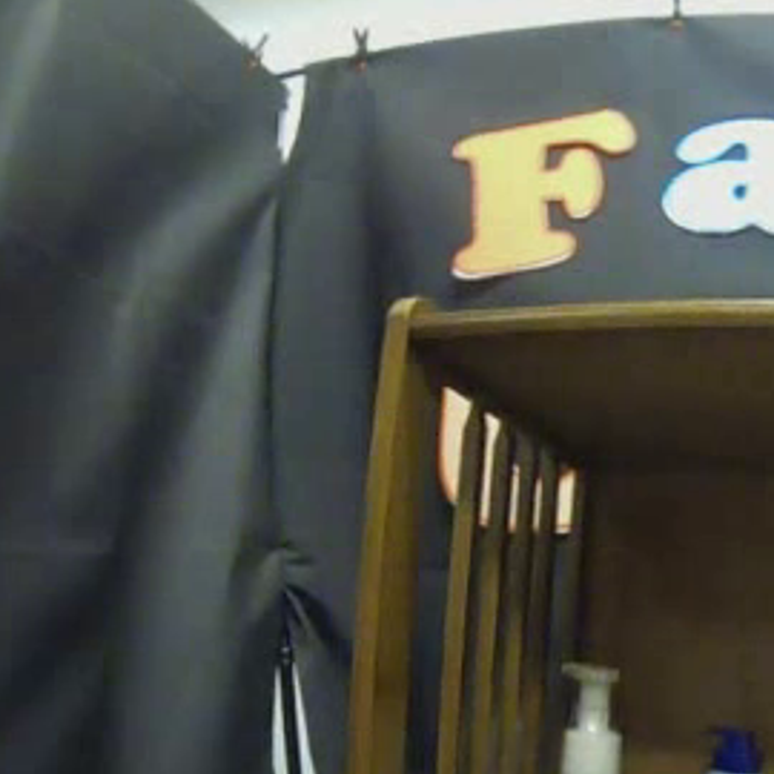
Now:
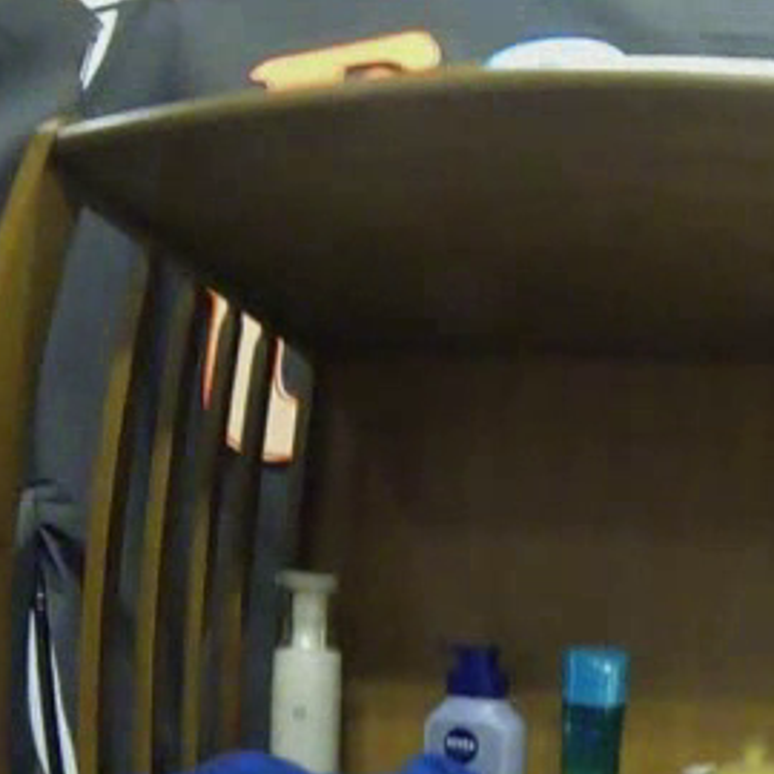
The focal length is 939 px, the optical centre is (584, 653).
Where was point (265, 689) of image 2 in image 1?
[557, 765]
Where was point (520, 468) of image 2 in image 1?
[770, 570]
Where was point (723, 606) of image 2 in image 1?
out of view
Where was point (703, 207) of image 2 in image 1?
out of view
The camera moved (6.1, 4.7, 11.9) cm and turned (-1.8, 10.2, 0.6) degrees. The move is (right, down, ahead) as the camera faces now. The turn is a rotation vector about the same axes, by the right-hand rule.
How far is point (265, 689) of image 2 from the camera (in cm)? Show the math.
In image 1: (557, 765)
Lens distortion: too large to triangulate
Estimated depth ≈ 59.7 cm
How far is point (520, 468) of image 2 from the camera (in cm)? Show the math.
In image 1: (770, 570)
Lens distortion: too large to triangulate
Estimated depth ≈ 66.1 cm
